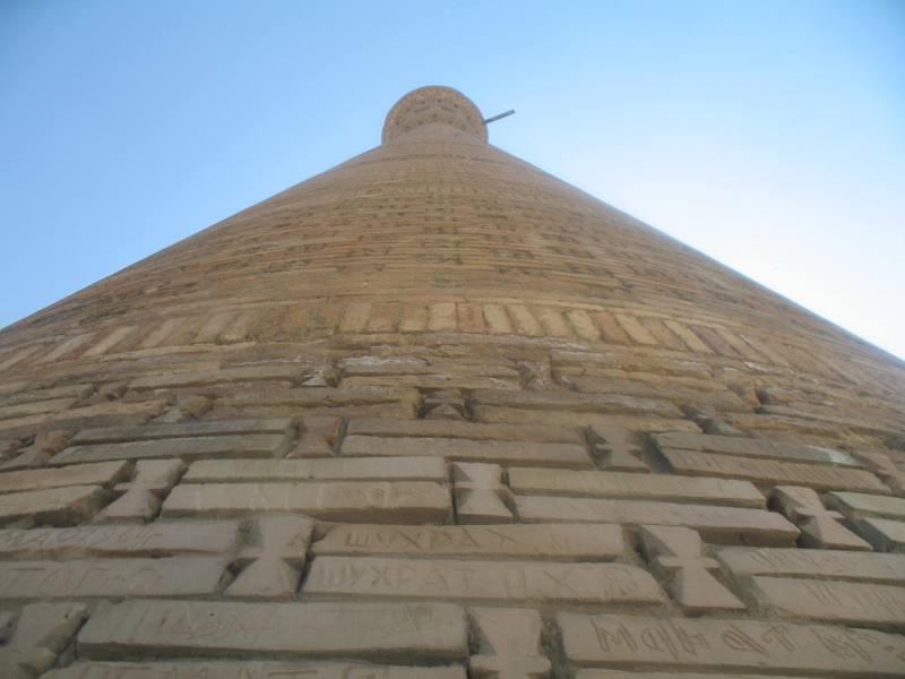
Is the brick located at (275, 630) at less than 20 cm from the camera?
No.
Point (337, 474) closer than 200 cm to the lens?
Yes.
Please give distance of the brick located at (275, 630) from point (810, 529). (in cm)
About 44.9 cm, straight-line.
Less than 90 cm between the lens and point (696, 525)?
Yes.
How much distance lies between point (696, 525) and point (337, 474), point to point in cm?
That's roughly 30.9 cm.
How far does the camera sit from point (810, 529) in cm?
Its depth is about 60.0 cm.
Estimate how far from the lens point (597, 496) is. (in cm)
It's 60.6 cm away.
